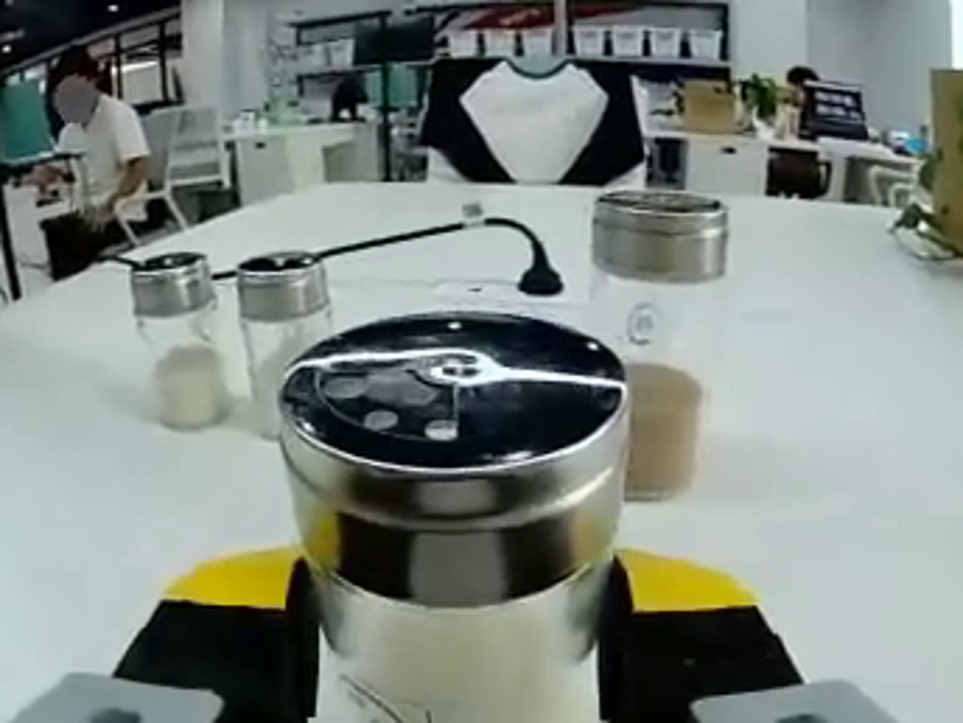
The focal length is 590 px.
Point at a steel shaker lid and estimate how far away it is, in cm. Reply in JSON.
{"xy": [443, 396], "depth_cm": 8.0}
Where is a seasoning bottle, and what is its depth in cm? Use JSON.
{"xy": [169, 284], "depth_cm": 27.1}
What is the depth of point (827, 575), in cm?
17.2
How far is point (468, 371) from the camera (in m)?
0.085
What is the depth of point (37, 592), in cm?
16.6
